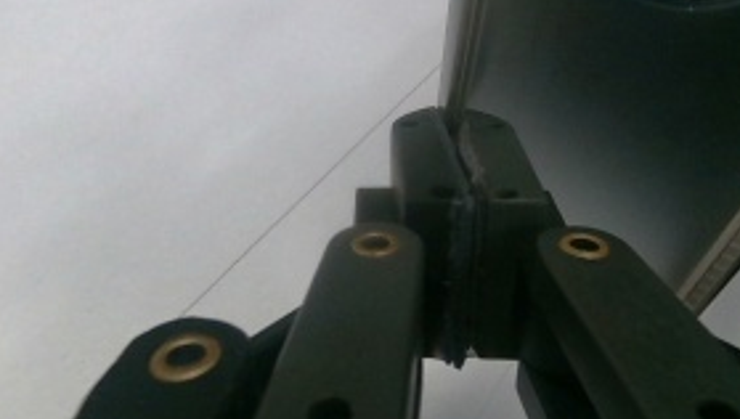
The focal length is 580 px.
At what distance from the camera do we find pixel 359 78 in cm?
23.9

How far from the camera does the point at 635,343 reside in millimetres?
60

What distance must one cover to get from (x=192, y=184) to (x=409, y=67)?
0.103 m

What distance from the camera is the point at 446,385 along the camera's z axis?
18.3 centimetres

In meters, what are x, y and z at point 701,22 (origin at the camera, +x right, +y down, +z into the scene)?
(0.063, -0.035, 0.104)

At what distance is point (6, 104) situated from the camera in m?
0.210

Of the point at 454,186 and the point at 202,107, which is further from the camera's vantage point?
the point at 202,107

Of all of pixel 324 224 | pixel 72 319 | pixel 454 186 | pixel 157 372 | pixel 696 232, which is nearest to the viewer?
pixel 157 372

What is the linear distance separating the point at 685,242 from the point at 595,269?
10.4cm

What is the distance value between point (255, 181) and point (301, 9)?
3.50 inches

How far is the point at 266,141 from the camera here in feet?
0.714

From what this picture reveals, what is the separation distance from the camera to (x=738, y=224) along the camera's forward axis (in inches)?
5.72

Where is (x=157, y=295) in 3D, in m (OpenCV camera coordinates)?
(-0.066, 0.027, 0.185)

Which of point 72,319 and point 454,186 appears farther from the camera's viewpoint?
point 72,319

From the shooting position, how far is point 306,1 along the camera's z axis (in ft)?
0.837

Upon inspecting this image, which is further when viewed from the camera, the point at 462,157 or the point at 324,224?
the point at 324,224

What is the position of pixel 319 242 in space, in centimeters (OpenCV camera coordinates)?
(-1.7, 1.1, 20.1)

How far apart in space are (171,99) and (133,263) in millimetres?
67

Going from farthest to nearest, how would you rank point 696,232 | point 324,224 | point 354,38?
point 354,38, point 324,224, point 696,232

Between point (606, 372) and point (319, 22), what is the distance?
0.721 feet

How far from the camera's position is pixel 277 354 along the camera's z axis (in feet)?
0.235

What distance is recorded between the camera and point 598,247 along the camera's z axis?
0.078m

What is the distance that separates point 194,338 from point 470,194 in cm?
4.6
